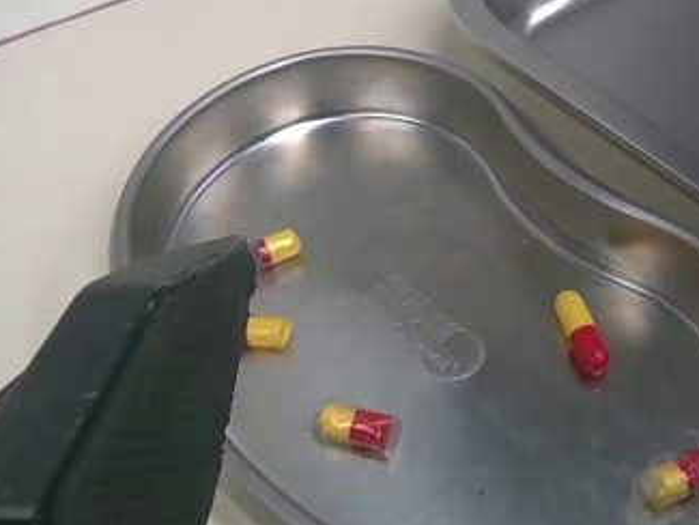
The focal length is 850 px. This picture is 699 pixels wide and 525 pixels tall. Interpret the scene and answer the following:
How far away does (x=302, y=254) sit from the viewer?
22.9 cm

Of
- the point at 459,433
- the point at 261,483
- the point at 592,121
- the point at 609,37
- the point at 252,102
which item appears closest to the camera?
the point at 261,483

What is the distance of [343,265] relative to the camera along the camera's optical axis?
226 millimetres

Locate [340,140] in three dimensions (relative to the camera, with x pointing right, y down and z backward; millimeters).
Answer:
(-2, -36, -255)

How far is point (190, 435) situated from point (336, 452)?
110 mm

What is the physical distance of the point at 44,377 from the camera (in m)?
0.07

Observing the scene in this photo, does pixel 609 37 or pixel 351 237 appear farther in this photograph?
pixel 609 37

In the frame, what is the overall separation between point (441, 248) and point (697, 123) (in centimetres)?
9.3

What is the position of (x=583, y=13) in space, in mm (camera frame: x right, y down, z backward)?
(84, -89, -291)

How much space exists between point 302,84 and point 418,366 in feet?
0.32

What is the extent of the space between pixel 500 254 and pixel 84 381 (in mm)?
162

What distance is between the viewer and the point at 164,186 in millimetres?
233

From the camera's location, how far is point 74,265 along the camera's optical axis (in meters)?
0.23

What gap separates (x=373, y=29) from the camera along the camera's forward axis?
0.29 meters

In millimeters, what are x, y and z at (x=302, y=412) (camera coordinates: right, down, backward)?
(-10, 34, -198)

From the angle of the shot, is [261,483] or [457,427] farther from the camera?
[457,427]

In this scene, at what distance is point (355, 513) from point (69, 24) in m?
0.22

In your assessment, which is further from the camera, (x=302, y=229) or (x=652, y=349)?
(x=302, y=229)

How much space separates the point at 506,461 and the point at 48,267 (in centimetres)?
13.0

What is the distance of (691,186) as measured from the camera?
20.2 cm

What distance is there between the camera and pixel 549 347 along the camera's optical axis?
0.20 meters

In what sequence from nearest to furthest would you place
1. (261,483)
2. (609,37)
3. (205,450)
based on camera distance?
(205,450)
(261,483)
(609,37)

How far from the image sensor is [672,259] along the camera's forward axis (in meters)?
0.20
